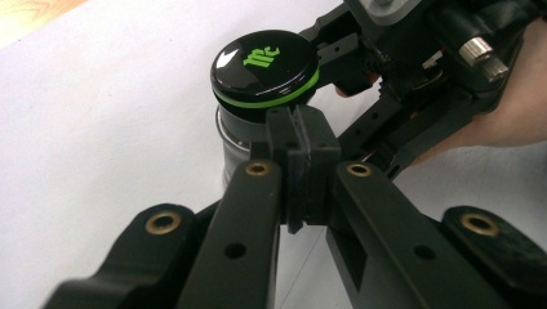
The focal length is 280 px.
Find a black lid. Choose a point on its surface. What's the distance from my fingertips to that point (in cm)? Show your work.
Where the fingertips would meet: pixel (286, 142), depth ≈ 10.8 cm
Black lid: pixel (265, 71), depth ≈ 10.1 cm
Ahead = object depth − fingertip depth = 10.1 − 10.8 = -0.7 cm
Right of the fingertips ≈ -0.8 cm
Down from the fingertips ≈ -2.5 cm
Straight-line distance = √(ahead² + right² + down²) = √((-0.7)² + (-0.8)² + (-2.5)²) = 2.7 cm
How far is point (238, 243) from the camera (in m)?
0.054
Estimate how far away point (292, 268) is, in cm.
17.6
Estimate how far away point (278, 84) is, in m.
0.097
